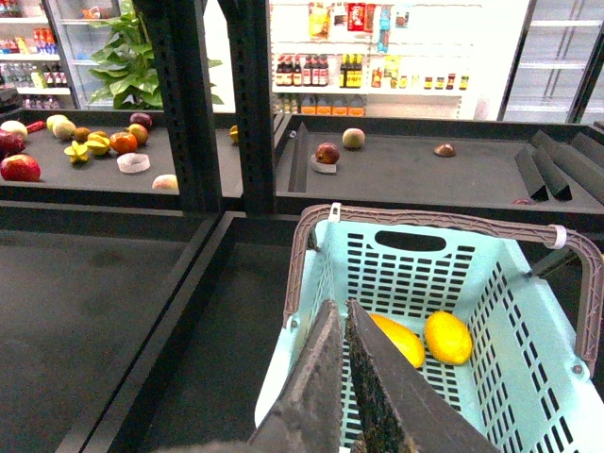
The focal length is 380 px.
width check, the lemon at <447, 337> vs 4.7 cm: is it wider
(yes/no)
yes
